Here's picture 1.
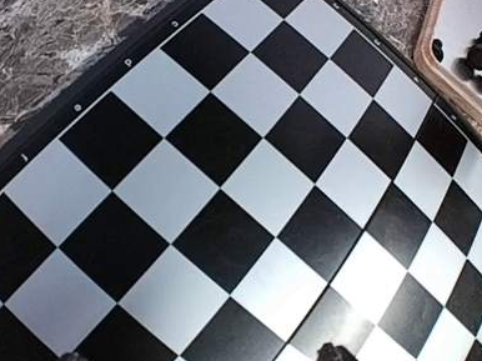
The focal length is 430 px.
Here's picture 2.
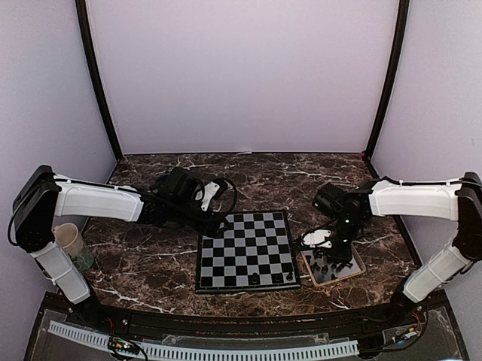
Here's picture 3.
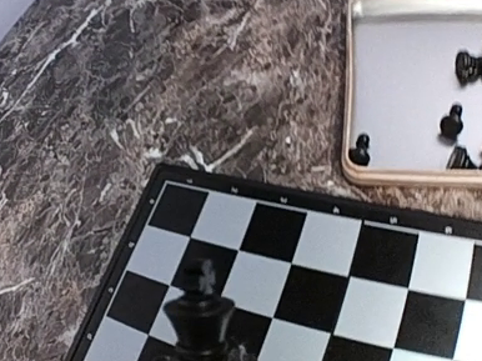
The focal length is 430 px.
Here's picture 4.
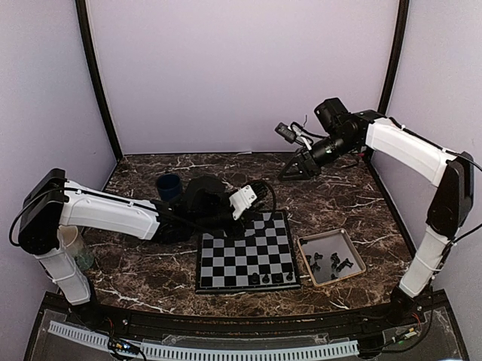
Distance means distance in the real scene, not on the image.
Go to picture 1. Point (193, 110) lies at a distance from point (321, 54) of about 3.1 in.
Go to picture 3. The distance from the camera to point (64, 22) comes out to 17.8 in.
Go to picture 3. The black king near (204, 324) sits 3.1 in from the camera.
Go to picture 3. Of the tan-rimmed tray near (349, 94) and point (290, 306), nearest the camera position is point (290, 306).
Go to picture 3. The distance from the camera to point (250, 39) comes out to 13.8 in.
